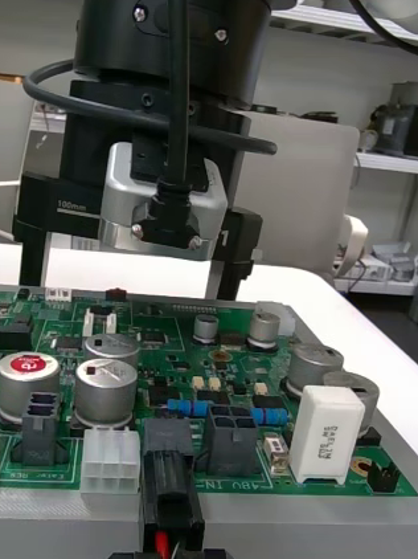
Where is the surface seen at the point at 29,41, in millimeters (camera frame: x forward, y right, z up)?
(2519, -849, 1119)

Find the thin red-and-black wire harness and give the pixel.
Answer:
[164, 555]

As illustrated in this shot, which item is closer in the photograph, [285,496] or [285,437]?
[285,496]

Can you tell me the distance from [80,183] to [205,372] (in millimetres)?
102

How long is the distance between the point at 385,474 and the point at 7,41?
2816 mm

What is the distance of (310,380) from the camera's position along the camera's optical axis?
0.606ft

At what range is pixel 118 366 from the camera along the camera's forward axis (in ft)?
0.535

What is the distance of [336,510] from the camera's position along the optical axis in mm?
130

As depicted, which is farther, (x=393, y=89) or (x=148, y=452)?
(x=393, y=89)

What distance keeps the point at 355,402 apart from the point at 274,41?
295.3 cm

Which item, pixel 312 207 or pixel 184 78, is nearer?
pixel 184 78

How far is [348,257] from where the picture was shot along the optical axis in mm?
1714

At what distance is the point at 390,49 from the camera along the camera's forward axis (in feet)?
9.579

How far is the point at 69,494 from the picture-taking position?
125 millimetres

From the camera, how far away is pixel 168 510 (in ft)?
0.357

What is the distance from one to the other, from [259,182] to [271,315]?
5.211 feet

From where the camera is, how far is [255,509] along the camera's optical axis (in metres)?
0.126

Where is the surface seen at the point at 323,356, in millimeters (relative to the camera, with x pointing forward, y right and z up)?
(189, 41, -28)
